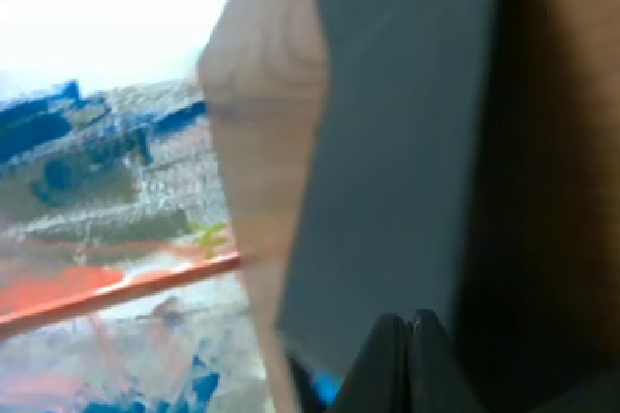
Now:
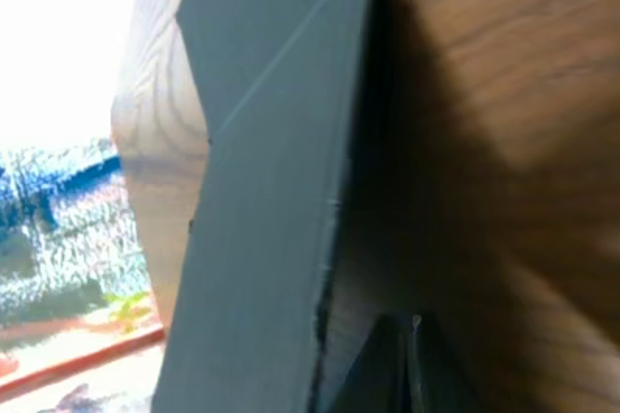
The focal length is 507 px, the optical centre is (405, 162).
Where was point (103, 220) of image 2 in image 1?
[189, 158]
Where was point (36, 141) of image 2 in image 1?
[137, 83]
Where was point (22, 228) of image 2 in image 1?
[124, 160]
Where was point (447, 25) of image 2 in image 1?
out of view
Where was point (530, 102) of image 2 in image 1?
[600, 7]
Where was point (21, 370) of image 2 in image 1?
[123, 281]
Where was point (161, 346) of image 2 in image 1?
[236, 272]
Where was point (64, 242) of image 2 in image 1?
[157, 175]
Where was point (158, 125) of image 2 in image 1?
[264, 64]
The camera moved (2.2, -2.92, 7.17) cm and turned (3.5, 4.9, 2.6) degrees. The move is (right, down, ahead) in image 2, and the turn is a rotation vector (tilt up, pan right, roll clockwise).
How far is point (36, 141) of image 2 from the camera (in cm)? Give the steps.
Same point in image 1: (137, 83)
Lens distortion: small
Corrected for the turn = (137, 83) rotated by (-3.5, -4.9, -2.6) degrees = (78, 125)
Disparity in x = 78 - 36 = 42 px
Pixels from centre = 78 - 405 = -327 px
Depth = (focal length × move right - pixels from centre × move ahead) / disparity = (507 × 2.2 - (-327) × 7.17) / 42 = (1115.4 - (-2344.59)) / 42 = 3459.99 / 42 = 82.4 cm
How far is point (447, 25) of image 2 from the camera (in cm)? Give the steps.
Same point in image 1: out of view, so can't triangulate
Depth ≈ 10.2 cm
